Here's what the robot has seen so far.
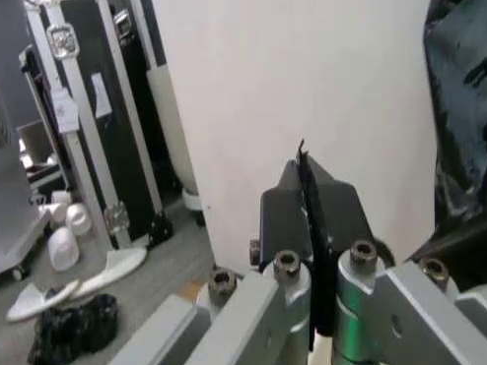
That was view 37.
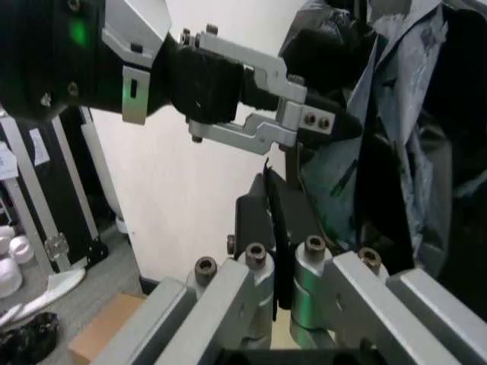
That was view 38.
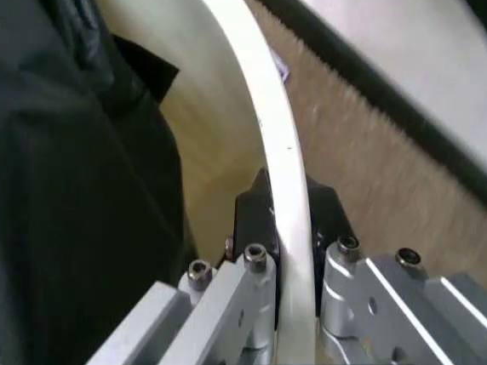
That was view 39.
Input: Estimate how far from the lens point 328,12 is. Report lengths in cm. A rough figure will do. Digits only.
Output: 35
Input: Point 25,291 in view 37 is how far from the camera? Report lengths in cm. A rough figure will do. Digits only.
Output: 119
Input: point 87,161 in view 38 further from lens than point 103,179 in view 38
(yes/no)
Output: yes
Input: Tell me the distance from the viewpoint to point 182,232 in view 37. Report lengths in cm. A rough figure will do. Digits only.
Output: 132
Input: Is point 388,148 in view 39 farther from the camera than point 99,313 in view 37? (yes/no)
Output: no
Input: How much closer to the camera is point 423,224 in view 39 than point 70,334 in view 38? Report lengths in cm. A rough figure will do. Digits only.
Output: 47
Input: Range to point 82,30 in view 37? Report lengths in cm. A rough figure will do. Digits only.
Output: 107
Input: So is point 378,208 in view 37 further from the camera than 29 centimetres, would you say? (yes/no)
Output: yes
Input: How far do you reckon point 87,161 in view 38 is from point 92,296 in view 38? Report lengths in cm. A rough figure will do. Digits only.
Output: 64
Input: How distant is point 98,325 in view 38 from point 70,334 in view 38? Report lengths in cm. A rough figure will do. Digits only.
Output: 20
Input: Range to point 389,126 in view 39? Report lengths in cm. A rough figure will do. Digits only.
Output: 39
